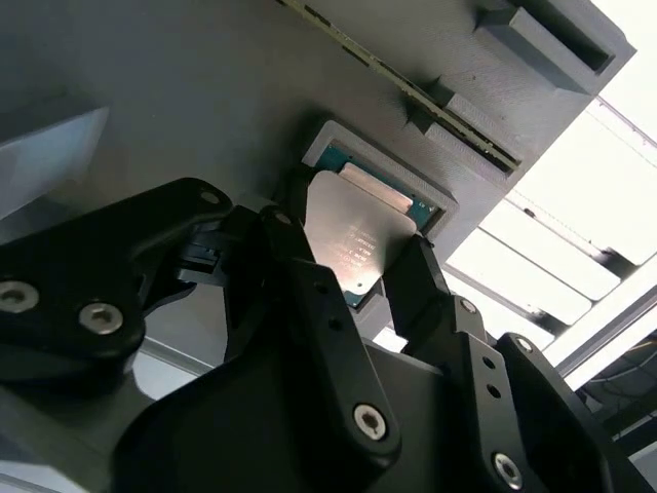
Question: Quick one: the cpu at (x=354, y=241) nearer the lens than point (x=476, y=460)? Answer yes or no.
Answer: no

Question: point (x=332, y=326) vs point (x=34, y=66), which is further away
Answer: point (x=34, y=66)

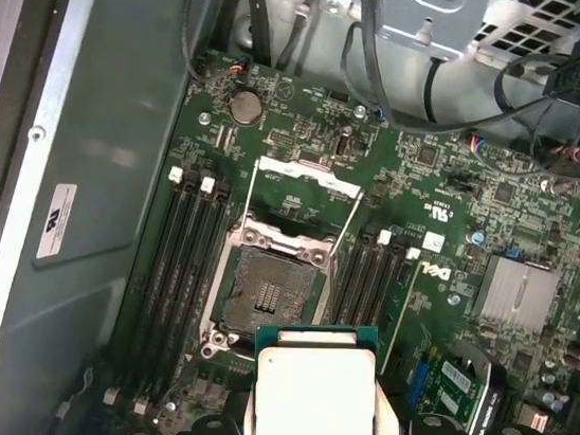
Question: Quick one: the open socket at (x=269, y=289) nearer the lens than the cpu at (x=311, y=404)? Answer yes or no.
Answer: no

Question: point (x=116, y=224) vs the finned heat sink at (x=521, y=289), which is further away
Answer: the finned heat sink at (x=521, y=289)

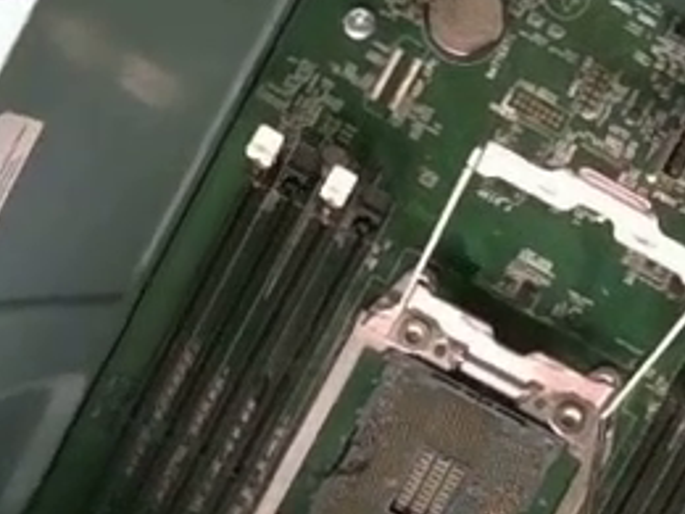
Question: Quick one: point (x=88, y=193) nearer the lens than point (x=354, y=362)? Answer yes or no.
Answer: yes

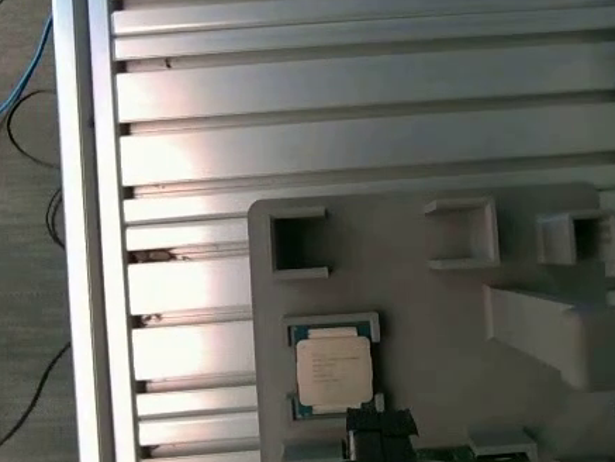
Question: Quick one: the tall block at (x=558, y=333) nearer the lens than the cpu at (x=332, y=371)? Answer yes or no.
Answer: yes

